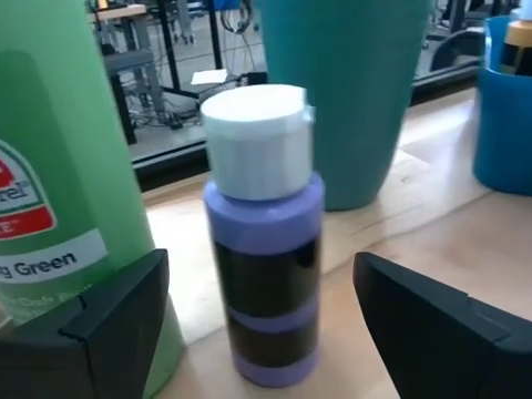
When the green bottle at (6,188) is moved to the purple bottle at (262,237), does it go right or left in the photo?
right
gripper needs to close in on the green bottle at (6,188) — up or down in the frame?
up
